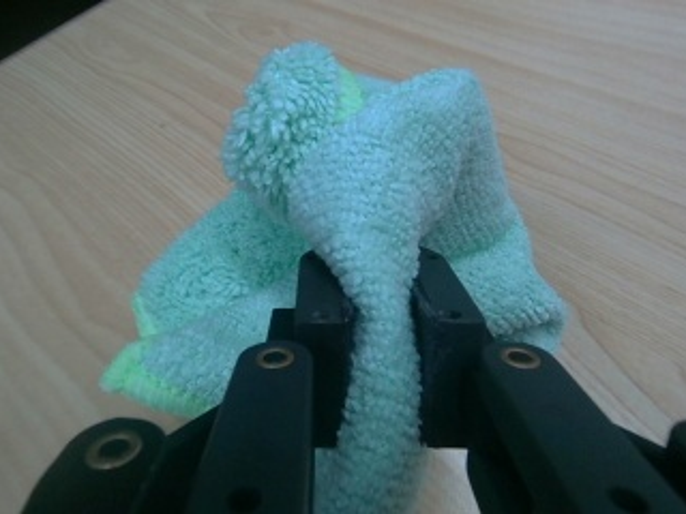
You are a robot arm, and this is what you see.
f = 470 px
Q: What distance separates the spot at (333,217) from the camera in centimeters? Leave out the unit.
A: 9.1
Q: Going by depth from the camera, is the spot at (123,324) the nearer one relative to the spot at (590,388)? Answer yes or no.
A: No.
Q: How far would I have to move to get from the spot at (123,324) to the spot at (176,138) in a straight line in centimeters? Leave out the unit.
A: 10.6
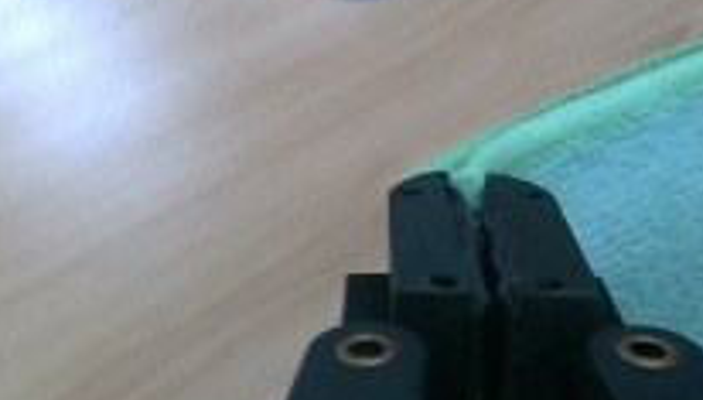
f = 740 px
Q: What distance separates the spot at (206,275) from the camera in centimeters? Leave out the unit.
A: 24.6
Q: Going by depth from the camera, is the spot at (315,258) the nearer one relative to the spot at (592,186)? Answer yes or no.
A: No.
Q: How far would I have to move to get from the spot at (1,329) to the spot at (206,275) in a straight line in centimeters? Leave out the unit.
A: 6.2
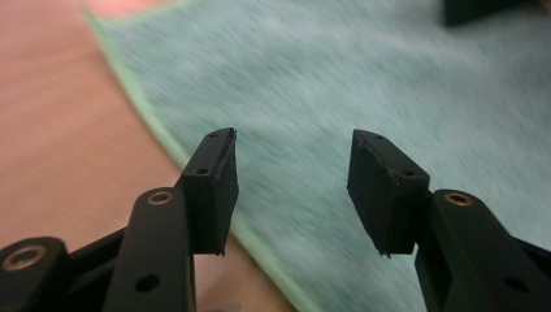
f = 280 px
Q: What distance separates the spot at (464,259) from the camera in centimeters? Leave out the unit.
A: 5.4
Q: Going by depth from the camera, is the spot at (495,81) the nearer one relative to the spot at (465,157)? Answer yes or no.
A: No.
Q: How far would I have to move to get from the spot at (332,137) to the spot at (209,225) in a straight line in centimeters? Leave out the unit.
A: 9.8
